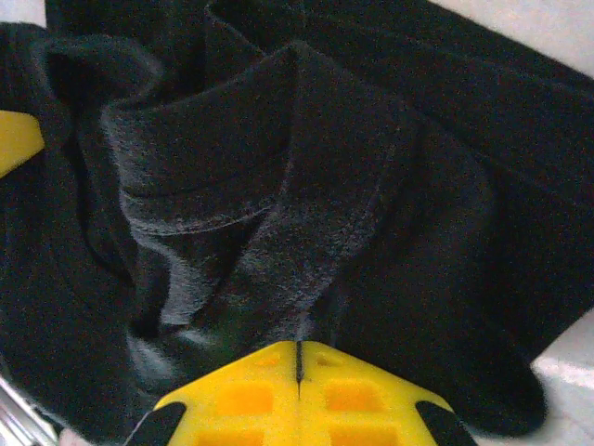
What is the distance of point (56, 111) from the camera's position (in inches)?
5.95

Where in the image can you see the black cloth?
[306, 214]

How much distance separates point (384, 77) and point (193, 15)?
2.71 inches

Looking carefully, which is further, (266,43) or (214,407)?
(266,43)

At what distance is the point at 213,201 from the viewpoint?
90mm

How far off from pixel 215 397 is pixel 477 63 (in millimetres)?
92

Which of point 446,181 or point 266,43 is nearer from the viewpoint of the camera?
point 446,181

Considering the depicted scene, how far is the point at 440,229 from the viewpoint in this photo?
9.1 cm

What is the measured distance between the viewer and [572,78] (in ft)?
0.25

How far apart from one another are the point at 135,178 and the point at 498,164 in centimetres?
8.8

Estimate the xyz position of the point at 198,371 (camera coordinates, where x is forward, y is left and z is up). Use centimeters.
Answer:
(11.7, 3.0, -4.7)

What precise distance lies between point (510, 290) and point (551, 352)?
0.02 metres

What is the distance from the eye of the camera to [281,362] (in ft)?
0.26

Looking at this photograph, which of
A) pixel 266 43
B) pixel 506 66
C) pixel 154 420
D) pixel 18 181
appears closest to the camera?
pixel 154 420

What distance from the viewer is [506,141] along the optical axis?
8.5 centimetres

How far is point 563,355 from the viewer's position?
92 mm

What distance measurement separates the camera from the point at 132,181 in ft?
0.29

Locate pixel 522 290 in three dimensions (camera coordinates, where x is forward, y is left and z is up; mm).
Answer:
(91, -58, -17)
